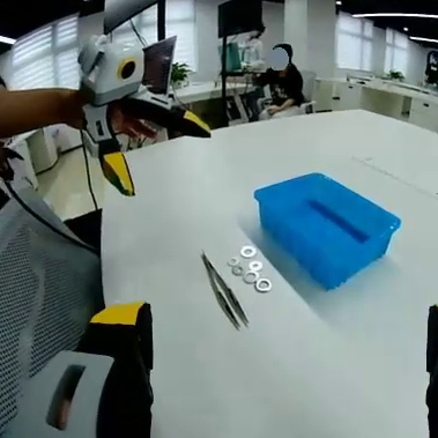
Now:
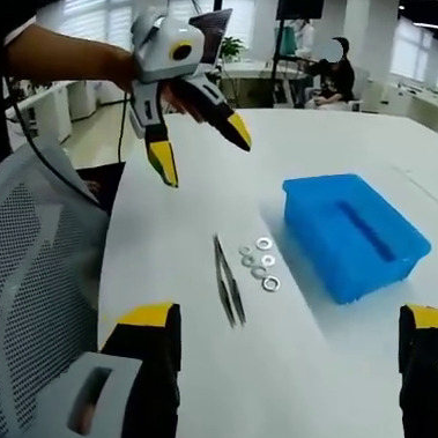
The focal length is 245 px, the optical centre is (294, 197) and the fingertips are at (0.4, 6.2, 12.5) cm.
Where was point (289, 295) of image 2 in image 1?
[282, 291]
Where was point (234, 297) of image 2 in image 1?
[233, 304]
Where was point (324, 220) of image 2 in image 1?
[298, 219]
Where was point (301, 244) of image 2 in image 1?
[281, 245]
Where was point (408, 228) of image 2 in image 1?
[377, 210]
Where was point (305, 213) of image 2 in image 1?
[279, 216]
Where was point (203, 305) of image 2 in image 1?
[207, 317]
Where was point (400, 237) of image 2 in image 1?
[371, 220]
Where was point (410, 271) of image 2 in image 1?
[387, 247]
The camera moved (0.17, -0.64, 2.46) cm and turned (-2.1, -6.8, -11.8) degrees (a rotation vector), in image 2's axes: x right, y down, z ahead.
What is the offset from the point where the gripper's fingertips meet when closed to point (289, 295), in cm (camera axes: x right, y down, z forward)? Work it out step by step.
Match in image 1: (282, 291)
Lens distortion: small
Without the rotation = (282, 291) rotated by (2.1, 6.8, 11.8) degrees = (293, 279)
Parallax in y = 279 - 295 = -16 px
Pixels from centre = 279 - 197 = 82 px
Depth = (focal length * move down - pixels from centre * move ahead) / parallax = (245 * (-0.64) - 82 * 2.46) / (-16) = (-156.8 - 201.72) / (-16) = -358.52 / (-16) = 22.4 cm
Right of the camera ≈ -0.4 cm
Down from the camera ≈ 9.5 cm
From the fingertips = (right, down, depth) - fingertips = (-0.4, 9.5, 22.4) - (0.4, 6.2, 12.5) = (-0.8, 3.3, 9.9) cm
Between the fingers? no
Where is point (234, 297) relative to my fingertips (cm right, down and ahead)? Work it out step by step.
Match in image 1: (233, 304)
Lens distortion: too large to triangulate
Depth ≈ 22.0 cm
Right of the camera ≈ -5.9 cm
Down from the camera ≈ 9.8 cm
From the fingertips = (right, down, depth) - fingertips = (-5.9, 9.8, 22.0) - (0.4, 6.2, 12.5) = (-6.3, 3.6, 9.5) cm
Between the fingers? no
